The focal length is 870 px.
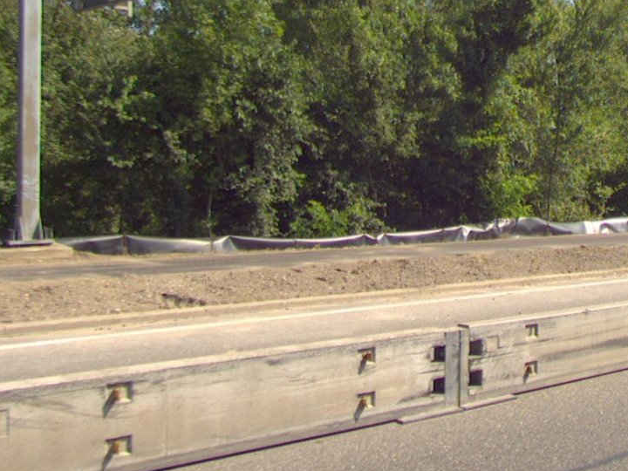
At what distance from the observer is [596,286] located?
472 inches

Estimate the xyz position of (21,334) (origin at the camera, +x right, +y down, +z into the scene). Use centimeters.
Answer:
(-270, 88, 870)

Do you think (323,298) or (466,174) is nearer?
(323,298)

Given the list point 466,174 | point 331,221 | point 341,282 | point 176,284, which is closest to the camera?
point 176,284

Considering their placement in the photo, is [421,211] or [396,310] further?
[421,211]

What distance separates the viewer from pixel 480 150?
2034 cm

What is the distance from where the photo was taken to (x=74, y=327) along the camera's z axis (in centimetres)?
897

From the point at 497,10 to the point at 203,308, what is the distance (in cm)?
1305

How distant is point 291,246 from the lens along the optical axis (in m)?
16.1

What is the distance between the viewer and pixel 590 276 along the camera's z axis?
13236 millimetres

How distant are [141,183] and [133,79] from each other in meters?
1.82

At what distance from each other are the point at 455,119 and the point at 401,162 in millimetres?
2196

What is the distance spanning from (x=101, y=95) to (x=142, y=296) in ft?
22.6

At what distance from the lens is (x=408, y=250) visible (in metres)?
14.8

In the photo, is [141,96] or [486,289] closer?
[486,289]

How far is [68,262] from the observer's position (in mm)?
13187

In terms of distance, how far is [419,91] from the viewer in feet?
68.9

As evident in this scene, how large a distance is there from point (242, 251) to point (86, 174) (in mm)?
3492

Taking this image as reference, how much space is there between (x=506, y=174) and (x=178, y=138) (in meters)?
8.09

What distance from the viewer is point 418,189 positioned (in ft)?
68.9

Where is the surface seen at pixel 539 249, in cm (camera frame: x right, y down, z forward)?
(394, 26, 1476)

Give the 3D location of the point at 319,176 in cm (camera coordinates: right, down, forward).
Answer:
(16, -123, 1884)

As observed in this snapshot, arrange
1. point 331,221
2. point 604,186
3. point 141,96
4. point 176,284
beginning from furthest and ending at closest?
point 604,186 → point 331,221 → point 141,96 → point 176,284
